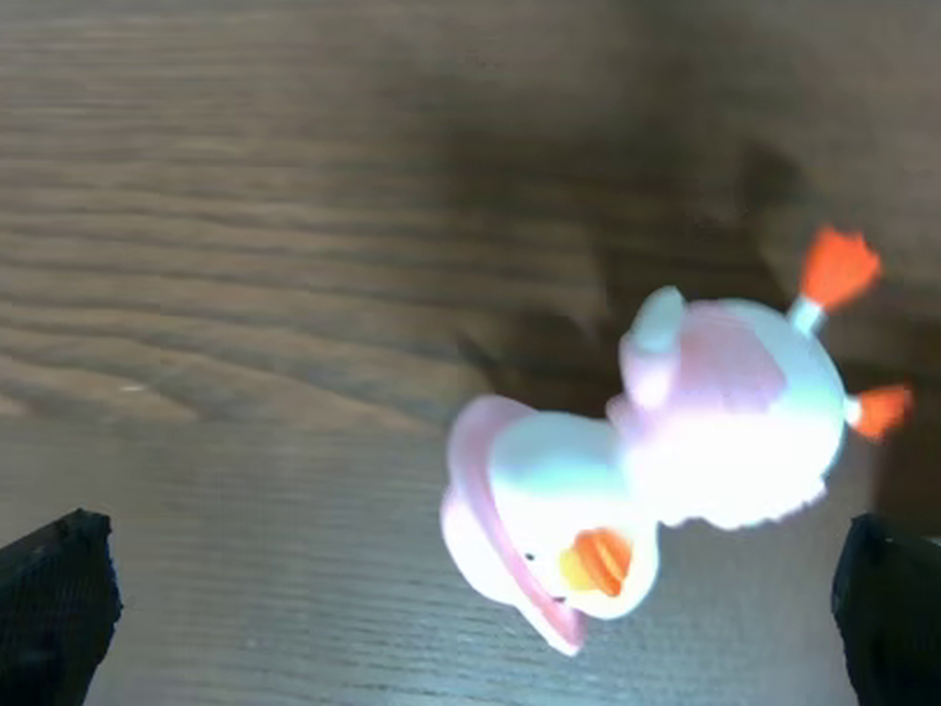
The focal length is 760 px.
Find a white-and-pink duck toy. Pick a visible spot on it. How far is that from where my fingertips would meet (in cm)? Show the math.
Where the fingertips would meet: at (455, 556), depth ≈ 9.5 cm
White-and-pink duck toy: at (714, 449), depth ≈ 17.6 cm
Forward = object depth - fingertip depth = 17.6 - 9.5 = 8.1 cm
Right of the fingertips ≈ 6.0 cm
Down from the fingertips ≈ 0.4 cm
Straight-line distance = √(forward² + right² + down²) = √(8.1² + 6.0² + 0.4²) = 10.1 cm
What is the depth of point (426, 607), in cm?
22.3
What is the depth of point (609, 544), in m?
0.17
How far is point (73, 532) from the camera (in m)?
0.09
